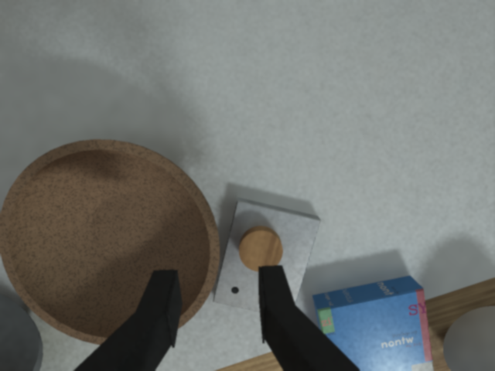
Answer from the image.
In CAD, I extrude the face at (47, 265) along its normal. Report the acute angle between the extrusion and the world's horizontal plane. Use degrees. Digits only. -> 44
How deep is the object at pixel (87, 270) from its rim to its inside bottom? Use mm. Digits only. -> 28
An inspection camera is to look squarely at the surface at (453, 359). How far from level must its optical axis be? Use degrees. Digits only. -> 0
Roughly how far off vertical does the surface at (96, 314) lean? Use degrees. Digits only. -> 36
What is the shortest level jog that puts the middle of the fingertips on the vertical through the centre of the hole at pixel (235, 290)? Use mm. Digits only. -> 27
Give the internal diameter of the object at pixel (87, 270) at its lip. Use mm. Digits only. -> 99
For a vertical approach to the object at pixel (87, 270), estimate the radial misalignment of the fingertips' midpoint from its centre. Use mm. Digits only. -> 56
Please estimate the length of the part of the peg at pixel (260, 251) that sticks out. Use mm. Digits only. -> 8
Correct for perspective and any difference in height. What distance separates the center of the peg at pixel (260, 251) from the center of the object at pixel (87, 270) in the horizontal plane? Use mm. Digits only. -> 75
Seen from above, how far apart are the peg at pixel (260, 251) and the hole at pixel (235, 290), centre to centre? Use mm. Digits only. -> 31
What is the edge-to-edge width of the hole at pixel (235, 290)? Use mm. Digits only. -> 5
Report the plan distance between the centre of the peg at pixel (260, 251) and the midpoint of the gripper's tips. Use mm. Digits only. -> 20
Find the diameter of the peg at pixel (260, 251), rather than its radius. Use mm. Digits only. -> 24
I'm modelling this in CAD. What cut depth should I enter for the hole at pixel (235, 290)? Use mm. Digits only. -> 6
